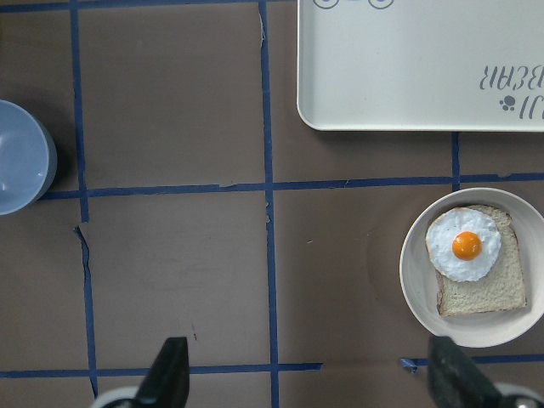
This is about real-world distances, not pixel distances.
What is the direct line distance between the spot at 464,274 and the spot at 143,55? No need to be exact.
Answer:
49 centimetres
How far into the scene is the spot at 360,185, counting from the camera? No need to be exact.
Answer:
51 centimetres
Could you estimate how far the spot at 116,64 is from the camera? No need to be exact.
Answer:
50 centimetres
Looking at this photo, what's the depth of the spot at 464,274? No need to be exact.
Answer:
49 centimetres
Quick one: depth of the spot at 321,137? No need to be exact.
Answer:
50 centimetres
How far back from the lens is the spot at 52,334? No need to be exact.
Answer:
52 centimetres
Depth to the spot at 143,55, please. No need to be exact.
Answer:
50 centimetres
